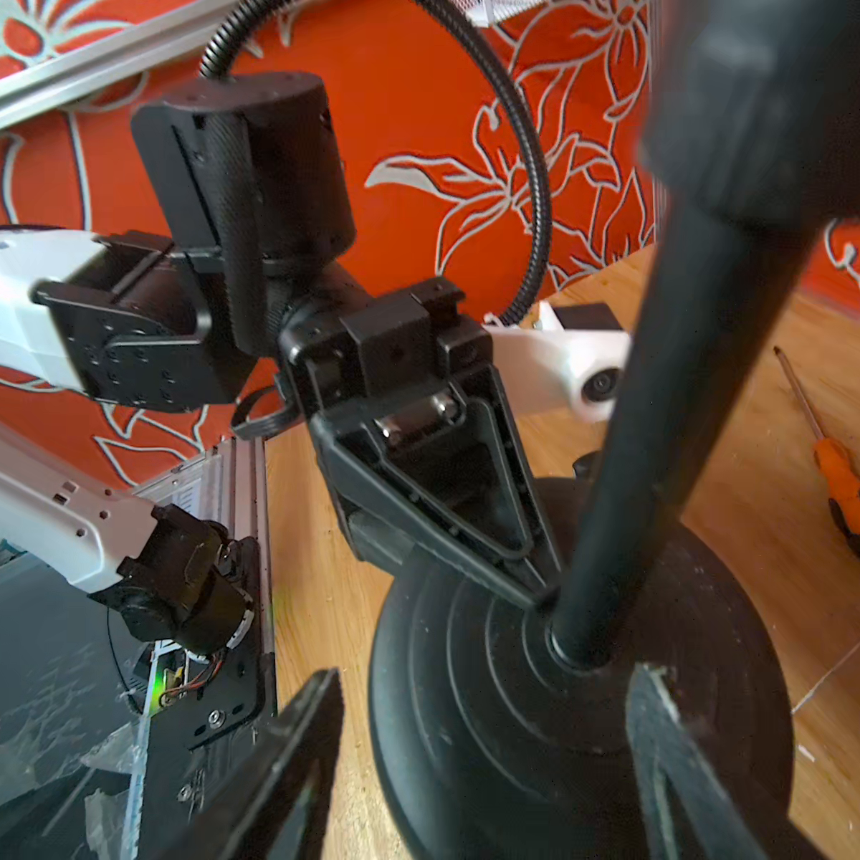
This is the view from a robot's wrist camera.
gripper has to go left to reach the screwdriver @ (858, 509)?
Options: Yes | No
No
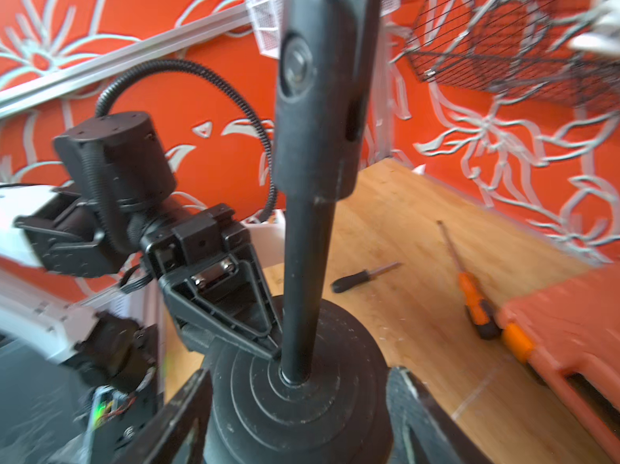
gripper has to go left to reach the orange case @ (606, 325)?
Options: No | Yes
No
